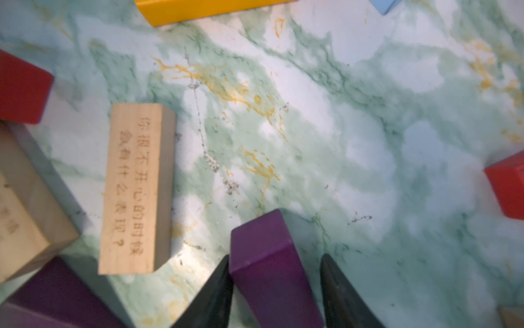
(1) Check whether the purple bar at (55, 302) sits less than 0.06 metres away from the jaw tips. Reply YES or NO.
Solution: NO
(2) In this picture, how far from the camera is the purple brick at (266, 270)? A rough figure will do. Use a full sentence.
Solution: By my estimate, the purple brick at (266, 270) is 0.08 metres from the camera.
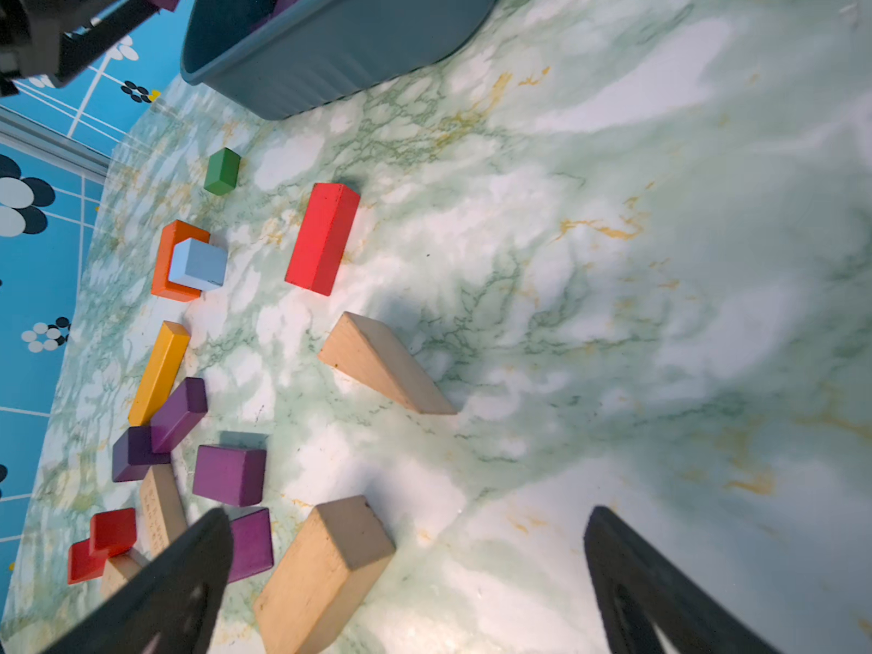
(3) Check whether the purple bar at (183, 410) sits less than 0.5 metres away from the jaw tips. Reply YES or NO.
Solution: YES
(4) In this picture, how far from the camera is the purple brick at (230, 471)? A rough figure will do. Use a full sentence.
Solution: By my estimate, the purple brick at (230, 471) is 0.22 metres from the camera.
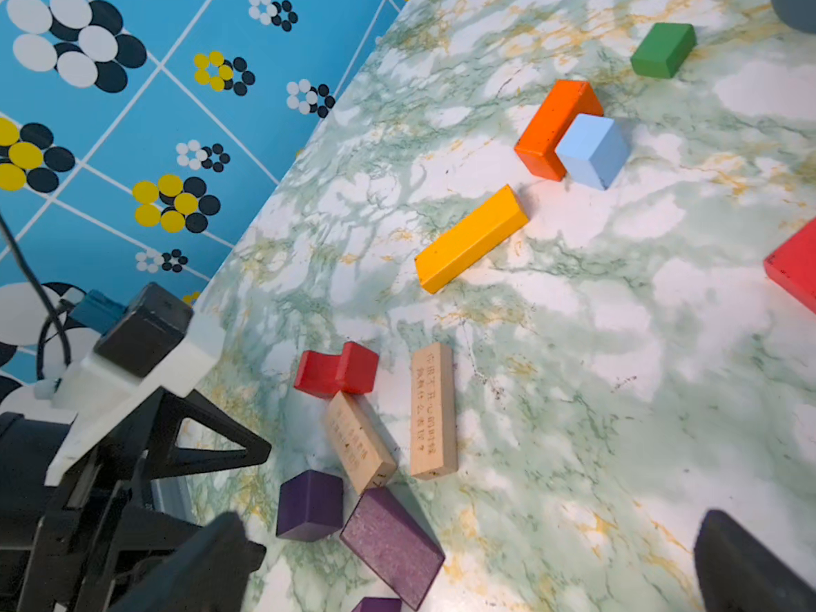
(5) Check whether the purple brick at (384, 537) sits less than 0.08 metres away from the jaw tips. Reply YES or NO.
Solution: NO
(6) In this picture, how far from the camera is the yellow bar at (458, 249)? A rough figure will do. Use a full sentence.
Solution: By my estimate, the yellow bar at (458, 249) is 0.33 metres from the camera.
